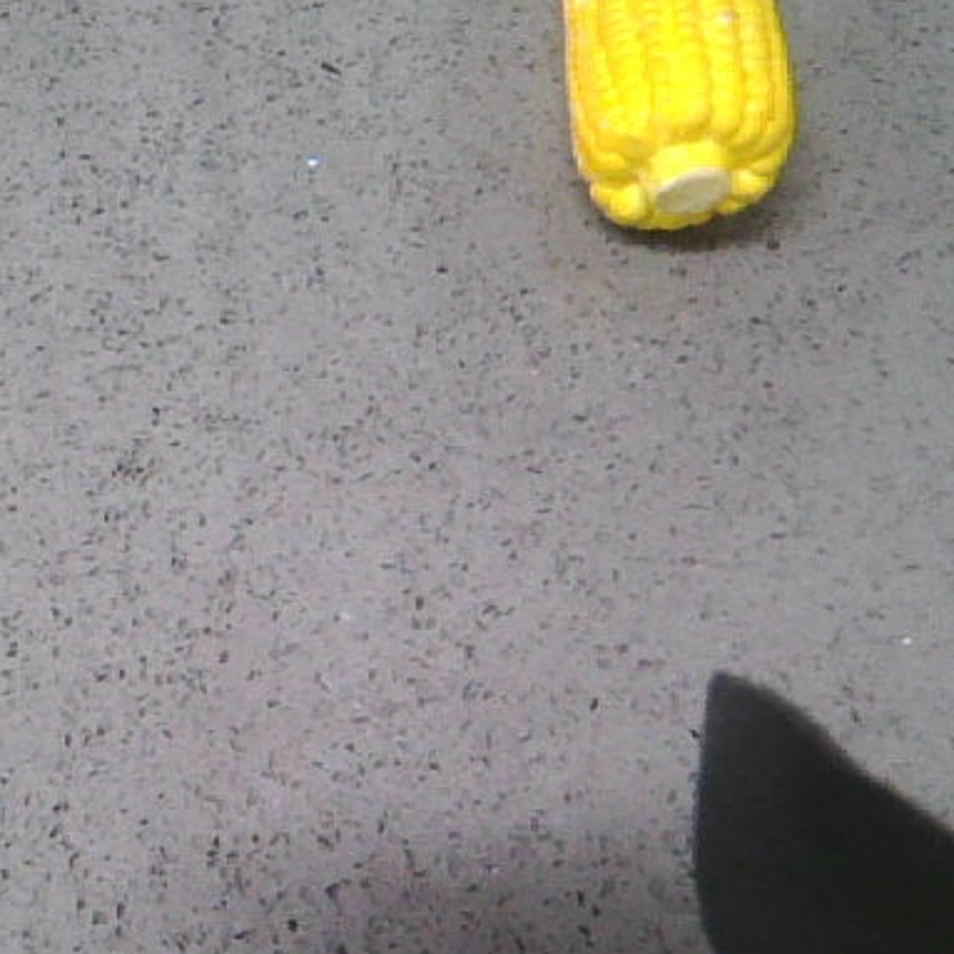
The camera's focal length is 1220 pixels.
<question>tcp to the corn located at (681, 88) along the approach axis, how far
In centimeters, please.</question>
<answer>19.1</answer>
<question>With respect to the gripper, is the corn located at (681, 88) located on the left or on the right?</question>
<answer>right</answer>
